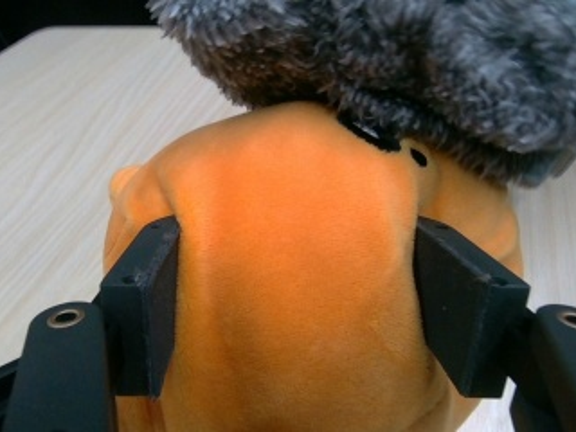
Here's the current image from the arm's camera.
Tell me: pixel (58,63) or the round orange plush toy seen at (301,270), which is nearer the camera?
round orange plush toy seen at (301,270)
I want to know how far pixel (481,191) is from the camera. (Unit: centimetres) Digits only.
10.0
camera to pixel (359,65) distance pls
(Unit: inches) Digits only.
3.9
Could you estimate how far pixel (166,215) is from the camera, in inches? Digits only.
3.5
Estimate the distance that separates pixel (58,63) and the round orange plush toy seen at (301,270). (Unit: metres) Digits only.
0.460
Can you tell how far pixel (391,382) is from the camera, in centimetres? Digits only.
8.0
